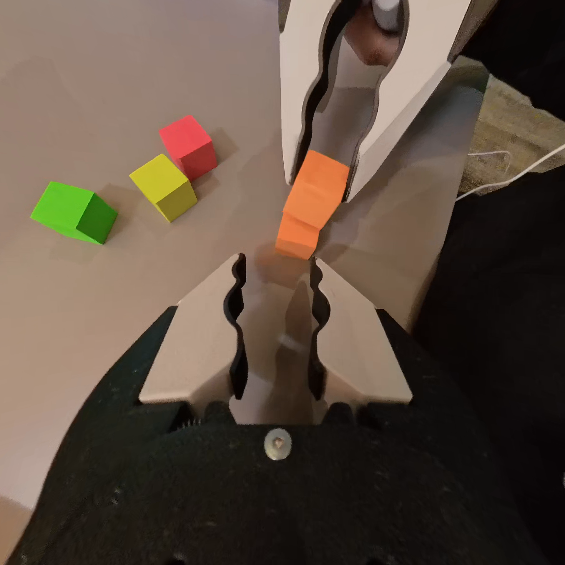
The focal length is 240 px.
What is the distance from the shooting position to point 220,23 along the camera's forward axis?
8.38 inches

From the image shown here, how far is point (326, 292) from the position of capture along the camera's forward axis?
0.10 meters

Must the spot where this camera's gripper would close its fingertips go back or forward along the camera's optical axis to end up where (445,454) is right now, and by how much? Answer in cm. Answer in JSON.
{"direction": "back", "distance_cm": 10.0}

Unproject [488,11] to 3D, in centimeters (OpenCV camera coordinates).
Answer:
(7.5, -9.9, 8.6)

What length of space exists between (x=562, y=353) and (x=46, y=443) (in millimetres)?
254

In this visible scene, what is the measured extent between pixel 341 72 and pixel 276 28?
0.241 ft

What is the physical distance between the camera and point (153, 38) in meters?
0.20

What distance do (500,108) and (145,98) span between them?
1.81 metres

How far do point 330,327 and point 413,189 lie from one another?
6.85 inches

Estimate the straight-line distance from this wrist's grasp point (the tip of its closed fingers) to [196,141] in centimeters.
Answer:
9.7

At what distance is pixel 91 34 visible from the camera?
0.638 ft

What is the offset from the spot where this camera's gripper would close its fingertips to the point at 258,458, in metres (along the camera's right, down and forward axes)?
(-0.005, 0.050, -0.105)

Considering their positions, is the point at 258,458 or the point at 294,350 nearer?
the point at 258,458

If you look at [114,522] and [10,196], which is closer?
[114,522]

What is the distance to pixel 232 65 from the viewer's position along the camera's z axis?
20.4cm

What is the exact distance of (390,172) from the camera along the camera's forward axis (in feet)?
0.66

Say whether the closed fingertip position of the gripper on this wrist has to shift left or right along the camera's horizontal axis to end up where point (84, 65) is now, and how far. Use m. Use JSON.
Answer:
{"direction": "left", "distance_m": 0.156}

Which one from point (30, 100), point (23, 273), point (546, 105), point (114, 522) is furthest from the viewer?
point (546, 105)

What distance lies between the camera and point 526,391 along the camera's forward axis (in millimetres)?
101

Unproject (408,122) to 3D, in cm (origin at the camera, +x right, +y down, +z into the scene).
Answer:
(5.7, -7.2, 10.7)

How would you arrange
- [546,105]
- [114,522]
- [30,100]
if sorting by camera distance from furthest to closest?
1. [546,105]
2. [30,100]
3. [114,522]

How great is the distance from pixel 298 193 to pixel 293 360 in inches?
4.09

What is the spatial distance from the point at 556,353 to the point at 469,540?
101 mm

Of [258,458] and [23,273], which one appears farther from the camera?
[23,273]

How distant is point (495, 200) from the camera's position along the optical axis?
17.7 centimetres

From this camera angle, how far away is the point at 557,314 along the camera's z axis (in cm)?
10.1

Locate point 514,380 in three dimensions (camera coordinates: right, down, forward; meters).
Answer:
(0.103, 0.043, 0.105)
